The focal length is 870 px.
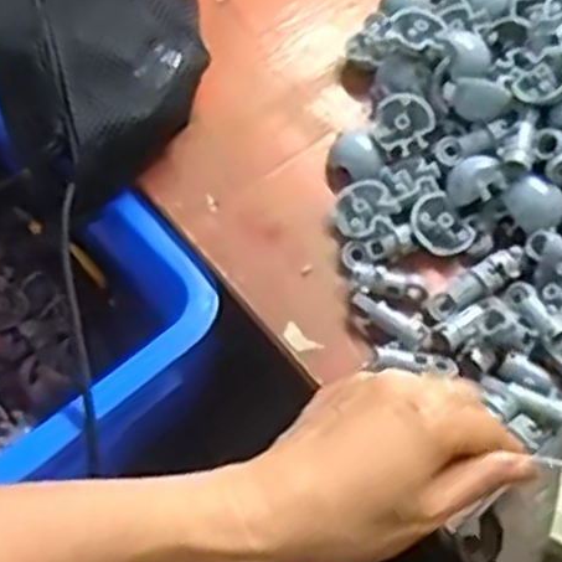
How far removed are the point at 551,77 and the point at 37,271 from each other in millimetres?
420

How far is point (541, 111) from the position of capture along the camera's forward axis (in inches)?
20.83

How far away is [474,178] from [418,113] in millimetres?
61

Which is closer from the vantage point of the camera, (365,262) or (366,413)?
(366,413)

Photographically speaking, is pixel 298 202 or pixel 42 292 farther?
pixel 42 292

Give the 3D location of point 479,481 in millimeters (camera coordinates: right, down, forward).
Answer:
(82, 83, 385)

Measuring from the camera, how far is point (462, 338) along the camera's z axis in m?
0.488

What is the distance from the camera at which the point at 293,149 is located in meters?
0.582

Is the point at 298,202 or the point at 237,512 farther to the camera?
the point at 298,202

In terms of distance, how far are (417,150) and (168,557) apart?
0.300m

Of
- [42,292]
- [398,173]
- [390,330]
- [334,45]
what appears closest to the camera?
[390,330]

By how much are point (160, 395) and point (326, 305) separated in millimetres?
118

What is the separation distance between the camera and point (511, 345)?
1.568 feet

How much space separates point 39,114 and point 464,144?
26.9 cm

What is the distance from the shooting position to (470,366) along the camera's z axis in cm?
48.4

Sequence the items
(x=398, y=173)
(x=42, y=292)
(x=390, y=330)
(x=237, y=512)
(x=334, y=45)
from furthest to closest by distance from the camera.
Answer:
1. (x=42, y=292)
2. (x=334, y=45)
3. (x=398, y=173)
4. (x=390, y=330)
5. (x=237, y=512)

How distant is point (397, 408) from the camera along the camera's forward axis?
36.5 cm

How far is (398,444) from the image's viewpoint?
359 mm

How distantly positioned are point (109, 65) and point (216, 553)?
0.302m

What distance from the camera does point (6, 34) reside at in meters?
0.548

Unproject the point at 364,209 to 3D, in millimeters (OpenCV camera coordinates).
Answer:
(49, -44, 524)

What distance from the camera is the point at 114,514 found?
36.3cm

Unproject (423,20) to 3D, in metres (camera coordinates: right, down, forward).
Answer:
(0.094, -0.173, 0.573)
